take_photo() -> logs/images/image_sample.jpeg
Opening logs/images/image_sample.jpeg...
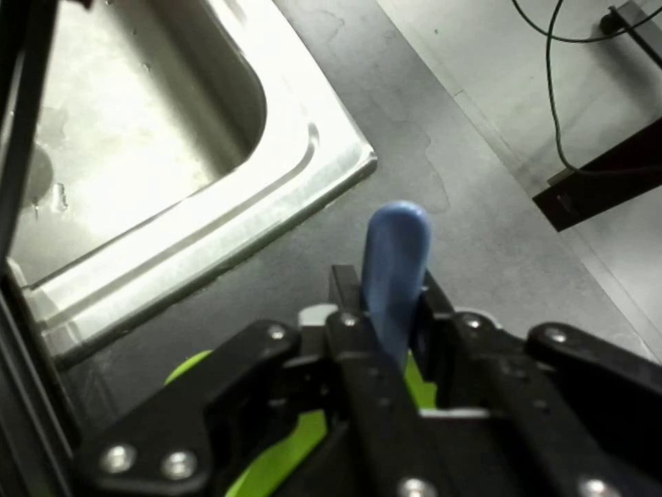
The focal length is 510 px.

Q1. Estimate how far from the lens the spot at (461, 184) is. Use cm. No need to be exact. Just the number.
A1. 30

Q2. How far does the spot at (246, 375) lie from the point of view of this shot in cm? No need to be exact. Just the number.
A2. 10

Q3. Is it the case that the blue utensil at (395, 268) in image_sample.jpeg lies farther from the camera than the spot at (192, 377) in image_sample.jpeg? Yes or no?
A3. Yes.

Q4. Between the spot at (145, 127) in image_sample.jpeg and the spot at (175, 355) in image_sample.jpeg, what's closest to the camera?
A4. spot at (175, 355) in image_sample.jpeg

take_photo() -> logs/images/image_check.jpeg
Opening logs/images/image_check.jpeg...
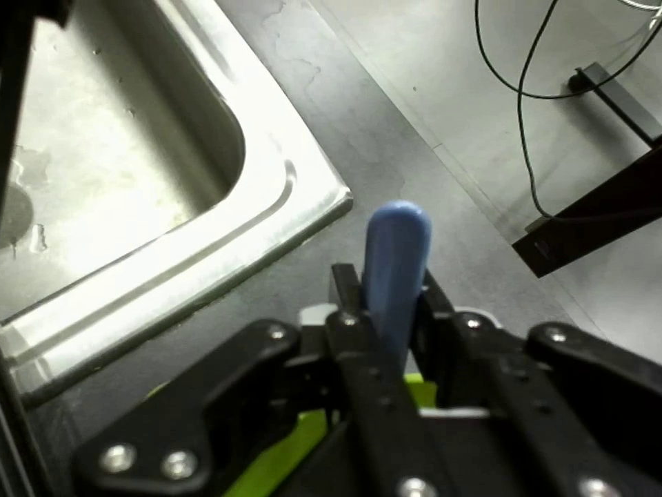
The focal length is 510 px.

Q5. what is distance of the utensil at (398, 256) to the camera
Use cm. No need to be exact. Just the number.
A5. 14

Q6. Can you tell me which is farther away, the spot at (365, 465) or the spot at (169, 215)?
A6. spot at (169, 215)

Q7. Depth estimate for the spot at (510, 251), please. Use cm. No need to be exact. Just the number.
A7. 31

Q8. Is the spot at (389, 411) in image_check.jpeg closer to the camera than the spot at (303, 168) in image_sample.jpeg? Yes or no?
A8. Yes.

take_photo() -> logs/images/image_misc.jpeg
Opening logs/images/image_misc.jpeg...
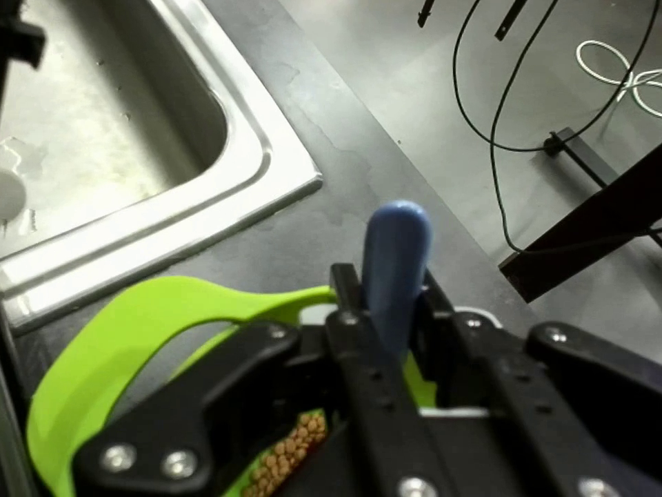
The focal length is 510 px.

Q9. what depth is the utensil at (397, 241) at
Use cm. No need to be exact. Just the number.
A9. 15

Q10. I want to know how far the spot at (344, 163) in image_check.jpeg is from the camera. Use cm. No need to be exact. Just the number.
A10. 31

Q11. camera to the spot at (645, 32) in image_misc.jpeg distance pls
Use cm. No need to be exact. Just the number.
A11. 198

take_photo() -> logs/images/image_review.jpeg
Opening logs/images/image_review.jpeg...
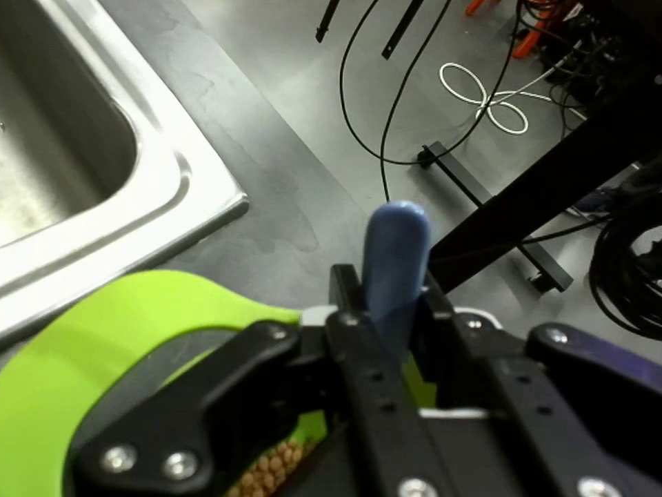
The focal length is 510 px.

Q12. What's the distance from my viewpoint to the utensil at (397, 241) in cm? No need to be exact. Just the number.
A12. 14

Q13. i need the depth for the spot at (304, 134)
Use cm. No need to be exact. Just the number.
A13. 159

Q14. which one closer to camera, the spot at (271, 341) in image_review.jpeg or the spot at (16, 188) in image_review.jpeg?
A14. spot at (271, 341) in image_review.jpeg

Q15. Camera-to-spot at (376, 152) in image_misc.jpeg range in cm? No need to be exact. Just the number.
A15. 35

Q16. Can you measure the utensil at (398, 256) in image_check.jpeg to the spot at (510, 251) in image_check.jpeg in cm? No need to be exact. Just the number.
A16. 18

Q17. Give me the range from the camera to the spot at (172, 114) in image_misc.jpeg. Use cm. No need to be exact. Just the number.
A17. 44

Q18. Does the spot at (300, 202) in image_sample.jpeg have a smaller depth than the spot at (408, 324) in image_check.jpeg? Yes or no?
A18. No.

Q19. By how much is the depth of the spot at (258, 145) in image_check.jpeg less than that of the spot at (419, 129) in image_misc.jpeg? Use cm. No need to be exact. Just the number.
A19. 128

